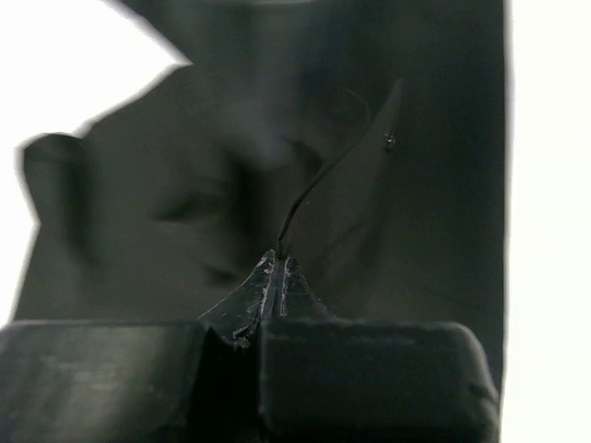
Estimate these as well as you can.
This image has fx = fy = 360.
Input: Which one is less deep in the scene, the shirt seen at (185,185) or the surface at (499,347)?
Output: the surface at (499,347)
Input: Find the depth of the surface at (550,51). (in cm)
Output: 24.0 centimetres
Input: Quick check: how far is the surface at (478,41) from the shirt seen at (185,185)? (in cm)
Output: 26.4 centimetres
